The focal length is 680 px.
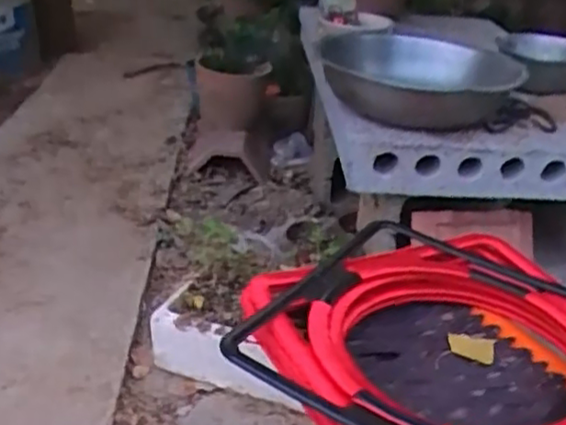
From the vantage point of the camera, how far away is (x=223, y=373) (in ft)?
3.594

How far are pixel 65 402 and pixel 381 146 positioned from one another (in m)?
0.610

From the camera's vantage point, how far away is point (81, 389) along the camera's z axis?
105.4cm

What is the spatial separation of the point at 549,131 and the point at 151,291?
81.2 cm

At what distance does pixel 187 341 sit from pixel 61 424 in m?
0.220

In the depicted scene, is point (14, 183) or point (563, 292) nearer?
point (563, 292)

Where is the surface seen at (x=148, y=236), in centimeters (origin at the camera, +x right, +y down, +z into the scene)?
(-29.9, 5.4, 151.3)

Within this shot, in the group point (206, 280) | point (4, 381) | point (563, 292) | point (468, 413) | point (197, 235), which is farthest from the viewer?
point (197, 235)

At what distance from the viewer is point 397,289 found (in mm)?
727

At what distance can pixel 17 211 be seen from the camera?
5.073 feet

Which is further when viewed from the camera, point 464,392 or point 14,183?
point 14,183

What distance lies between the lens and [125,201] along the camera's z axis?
1606 millimetres

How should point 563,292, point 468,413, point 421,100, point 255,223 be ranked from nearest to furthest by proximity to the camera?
point 468,413 < point 563,292 < point 421,100 < point 255,223

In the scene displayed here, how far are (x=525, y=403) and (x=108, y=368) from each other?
69.5cm

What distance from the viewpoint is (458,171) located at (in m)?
0.952

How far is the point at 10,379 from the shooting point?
106.8cm

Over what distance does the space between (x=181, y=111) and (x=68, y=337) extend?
1372 mm

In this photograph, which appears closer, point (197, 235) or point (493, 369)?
point (493, 369)

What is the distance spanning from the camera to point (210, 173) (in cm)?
174.6

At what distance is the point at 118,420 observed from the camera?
3.378ft

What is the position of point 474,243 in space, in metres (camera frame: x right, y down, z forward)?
(0.232, 0.037, 0.811)

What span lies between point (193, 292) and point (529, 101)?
0.645 meters

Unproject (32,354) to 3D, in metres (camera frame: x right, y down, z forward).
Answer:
(-0.400, 0.227, 1.093)
